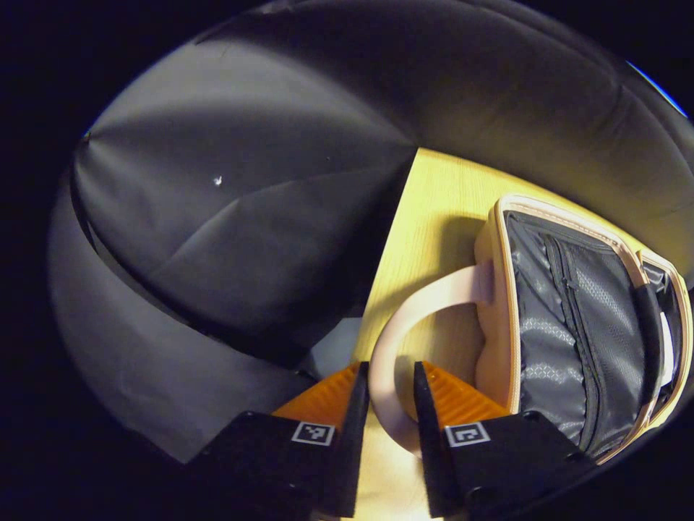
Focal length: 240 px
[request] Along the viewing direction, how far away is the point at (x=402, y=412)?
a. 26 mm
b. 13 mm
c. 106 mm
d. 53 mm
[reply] c
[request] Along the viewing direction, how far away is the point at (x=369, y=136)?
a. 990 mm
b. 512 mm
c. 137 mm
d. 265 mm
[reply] d
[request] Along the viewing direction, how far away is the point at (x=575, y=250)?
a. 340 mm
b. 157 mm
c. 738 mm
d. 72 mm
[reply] b
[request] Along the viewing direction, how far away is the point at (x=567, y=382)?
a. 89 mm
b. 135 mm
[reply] a
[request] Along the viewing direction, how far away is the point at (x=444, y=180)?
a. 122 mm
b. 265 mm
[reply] b
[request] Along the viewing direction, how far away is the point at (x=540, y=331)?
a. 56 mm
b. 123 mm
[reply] b
